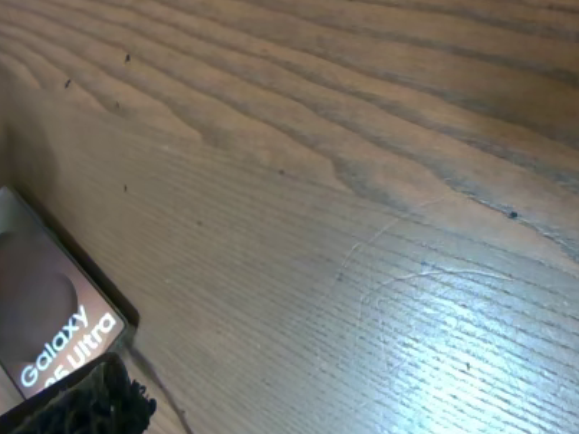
the spot at pixel (335, 377) depth estimate ... 208 mm
the spot at pixel (43, 232) depth estimate ... 335 mm
the spot at pixel (549, 381) depth estimate ... 151 mm
the spot at pixel (315, 186) depth estimate ... 203 mm
the spot at pixel (329, 247) depth estimate ... 202 mm
